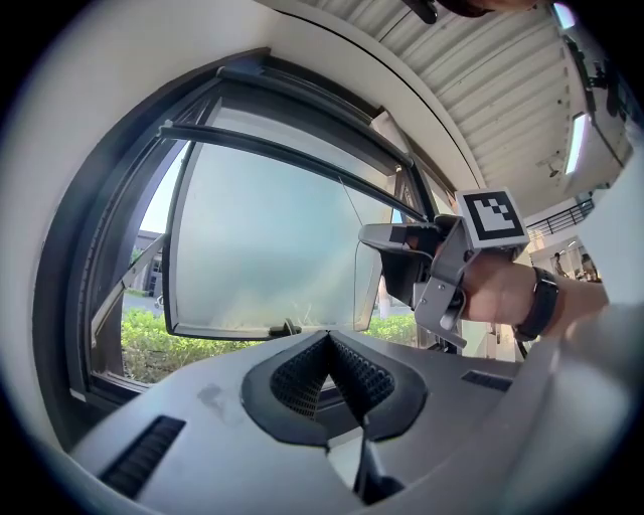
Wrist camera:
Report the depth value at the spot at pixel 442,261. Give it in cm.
11.4 cm
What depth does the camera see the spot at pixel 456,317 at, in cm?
11.1 cm
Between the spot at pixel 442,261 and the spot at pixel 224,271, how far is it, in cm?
53.1 cm
